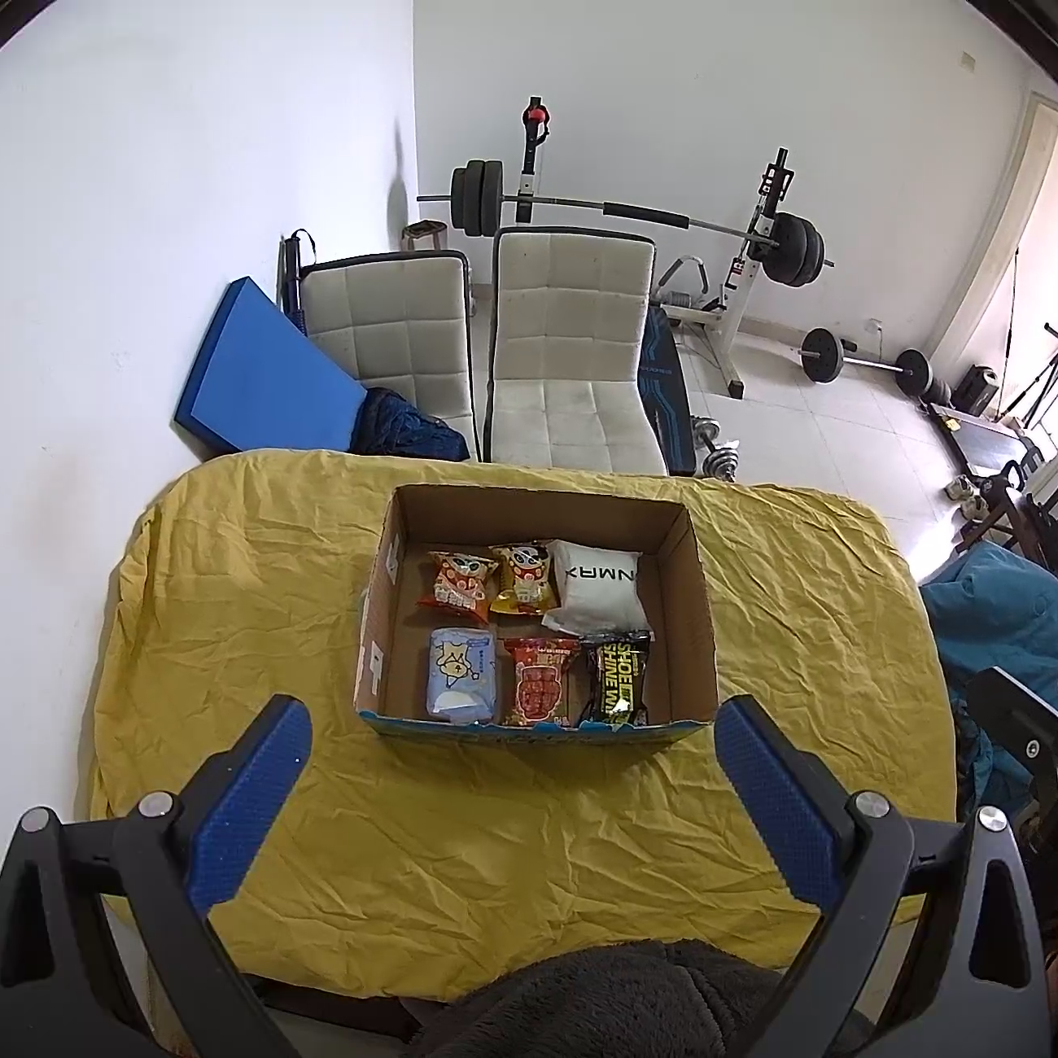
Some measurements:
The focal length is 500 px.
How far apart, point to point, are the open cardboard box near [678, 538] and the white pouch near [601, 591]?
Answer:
roughly 11.6 cm
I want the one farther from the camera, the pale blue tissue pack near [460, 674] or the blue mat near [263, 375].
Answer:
the blue mat
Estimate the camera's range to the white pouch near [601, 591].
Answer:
roughly 52.3 cm
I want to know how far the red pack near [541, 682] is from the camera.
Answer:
roughly 49.7 cm
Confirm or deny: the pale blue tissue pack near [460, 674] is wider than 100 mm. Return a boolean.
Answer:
false
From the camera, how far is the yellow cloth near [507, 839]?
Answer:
roughly 44.0 cm
